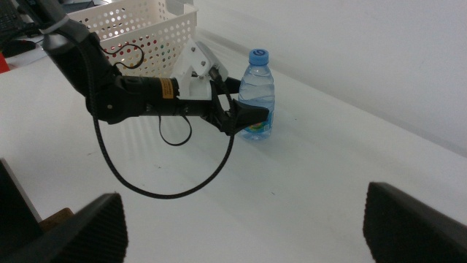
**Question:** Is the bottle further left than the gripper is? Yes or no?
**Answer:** no

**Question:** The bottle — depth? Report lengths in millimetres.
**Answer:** Approximately 540 mm.

